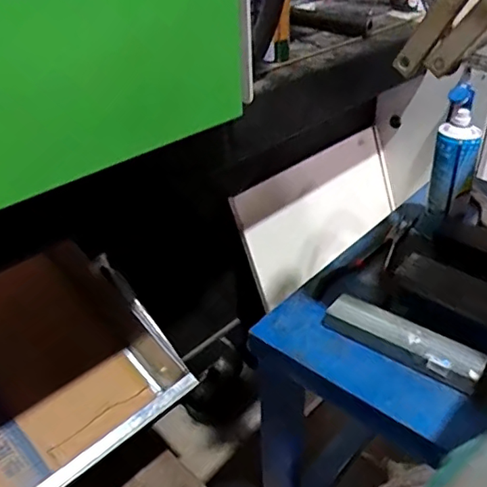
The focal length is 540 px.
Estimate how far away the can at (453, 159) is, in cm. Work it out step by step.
Endpoints: (469, 83), (430, 236)
True size ~ 24.2 cm
Size in the image = sqrt((469 - 430)**2 + (236 - 83)**2) = 158 px
Distance = focal length * true size / size in the image = 540 * 24.2 / 158 = 82.7 cm
